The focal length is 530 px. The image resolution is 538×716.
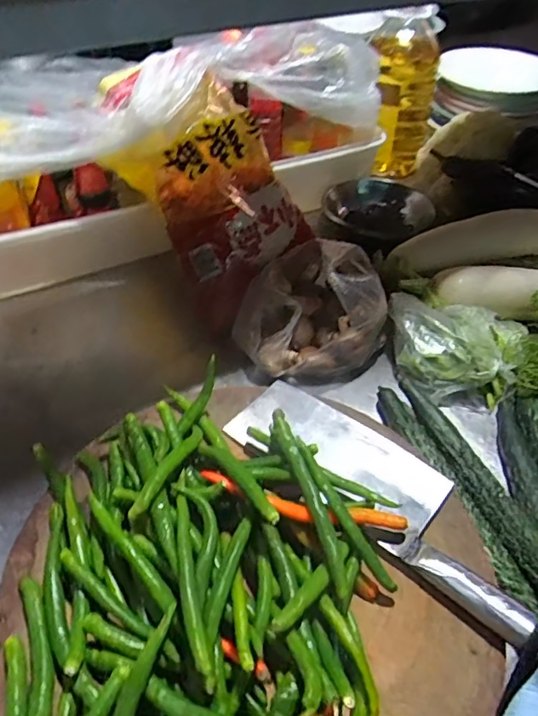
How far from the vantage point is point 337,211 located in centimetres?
103.5

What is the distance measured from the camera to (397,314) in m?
0.759

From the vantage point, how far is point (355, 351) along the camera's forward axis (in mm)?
753

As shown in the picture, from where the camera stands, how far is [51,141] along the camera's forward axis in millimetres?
781

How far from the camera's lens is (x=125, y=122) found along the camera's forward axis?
0.762m

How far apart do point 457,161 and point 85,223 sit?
0.682 metres

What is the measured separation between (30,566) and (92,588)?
0.077 meters

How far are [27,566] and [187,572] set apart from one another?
16.0cm

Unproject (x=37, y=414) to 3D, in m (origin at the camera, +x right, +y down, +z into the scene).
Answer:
(-0.306, 0.075, 0.708)

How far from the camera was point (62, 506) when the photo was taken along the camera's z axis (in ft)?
1.698

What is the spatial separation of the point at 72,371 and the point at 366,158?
0.687 meters

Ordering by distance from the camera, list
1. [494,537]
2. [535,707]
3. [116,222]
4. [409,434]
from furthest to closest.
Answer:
[116,222]
[409,434]
[494,537]
[535,707]

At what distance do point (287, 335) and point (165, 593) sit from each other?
37.5 centimetres

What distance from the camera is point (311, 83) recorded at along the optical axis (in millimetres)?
964

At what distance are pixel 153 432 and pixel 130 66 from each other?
1.977ft

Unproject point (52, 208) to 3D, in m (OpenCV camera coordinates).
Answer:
(-0.366, -0.252, 0.903)

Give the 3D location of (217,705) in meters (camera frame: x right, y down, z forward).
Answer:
(-0.039, 0.263, 0.404)

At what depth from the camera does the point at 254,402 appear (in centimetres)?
62.6

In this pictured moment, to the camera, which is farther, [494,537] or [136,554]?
[494,537]

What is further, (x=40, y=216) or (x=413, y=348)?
(x=40, y=216)

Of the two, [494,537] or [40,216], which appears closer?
[494,537]

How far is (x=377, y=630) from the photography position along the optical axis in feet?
1.520

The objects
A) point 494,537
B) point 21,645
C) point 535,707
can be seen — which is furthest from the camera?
point 494,537
